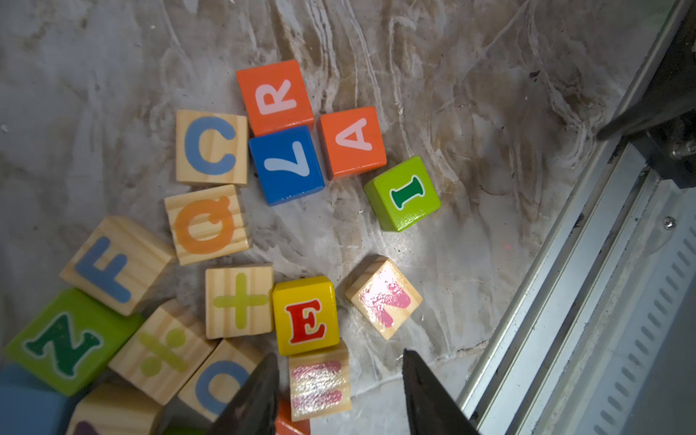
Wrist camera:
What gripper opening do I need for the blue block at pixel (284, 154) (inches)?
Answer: 1.1
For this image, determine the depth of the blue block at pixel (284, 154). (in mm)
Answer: 117
